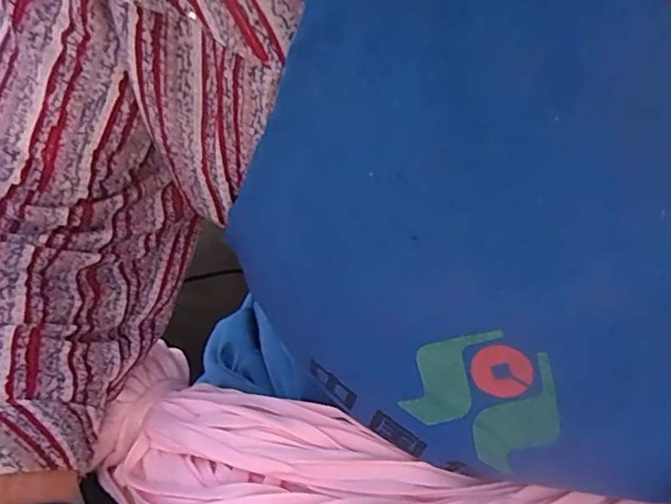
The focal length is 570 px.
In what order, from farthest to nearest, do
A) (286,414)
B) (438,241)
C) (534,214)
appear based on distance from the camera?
(286,414)
(438,241)
(534,214)

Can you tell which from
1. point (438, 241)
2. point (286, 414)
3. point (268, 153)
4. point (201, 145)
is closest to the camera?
point (438, 241)

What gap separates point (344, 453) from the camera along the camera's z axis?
26.8 centimetres

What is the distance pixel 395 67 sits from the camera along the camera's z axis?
18.8 cm

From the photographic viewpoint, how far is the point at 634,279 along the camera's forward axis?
0.18 m

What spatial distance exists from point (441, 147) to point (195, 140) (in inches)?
4.31

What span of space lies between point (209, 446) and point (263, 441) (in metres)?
0.03

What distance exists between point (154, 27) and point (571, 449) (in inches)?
8.76

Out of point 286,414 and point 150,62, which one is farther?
point 286,414

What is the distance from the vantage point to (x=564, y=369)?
0.21m

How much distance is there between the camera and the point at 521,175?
182 millimetres

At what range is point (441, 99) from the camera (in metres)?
0.18

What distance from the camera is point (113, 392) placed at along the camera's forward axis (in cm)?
29.1

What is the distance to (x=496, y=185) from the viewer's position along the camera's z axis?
0.19 m

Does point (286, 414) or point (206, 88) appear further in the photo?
point (286, 414)

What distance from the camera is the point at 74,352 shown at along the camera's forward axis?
0.28 meters

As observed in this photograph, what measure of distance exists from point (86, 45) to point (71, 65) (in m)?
0.01

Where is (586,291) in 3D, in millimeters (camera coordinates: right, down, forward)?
(87, 14, 190)

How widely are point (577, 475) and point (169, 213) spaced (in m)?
0.23

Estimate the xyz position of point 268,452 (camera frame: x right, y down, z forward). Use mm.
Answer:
(-32, 96, 269)

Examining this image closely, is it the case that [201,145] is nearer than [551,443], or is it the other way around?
[551,443]

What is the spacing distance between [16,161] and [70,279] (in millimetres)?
56

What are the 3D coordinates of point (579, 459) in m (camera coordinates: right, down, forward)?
(0.100, 0.084, 0.215)
